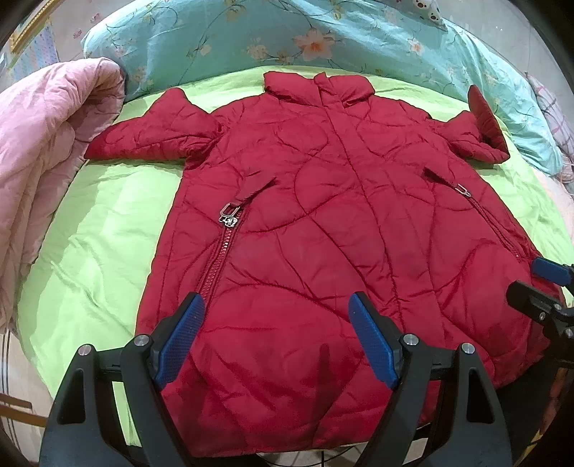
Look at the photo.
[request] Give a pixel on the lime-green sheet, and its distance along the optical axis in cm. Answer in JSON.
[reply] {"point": [100, 230], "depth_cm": 26.7}
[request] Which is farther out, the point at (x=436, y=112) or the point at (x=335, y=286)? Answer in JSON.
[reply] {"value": "point at (x=436, y=112)"}
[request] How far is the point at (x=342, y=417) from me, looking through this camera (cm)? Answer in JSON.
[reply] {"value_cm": 12.4}
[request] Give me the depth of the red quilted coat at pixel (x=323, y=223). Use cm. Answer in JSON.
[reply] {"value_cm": 22.1}
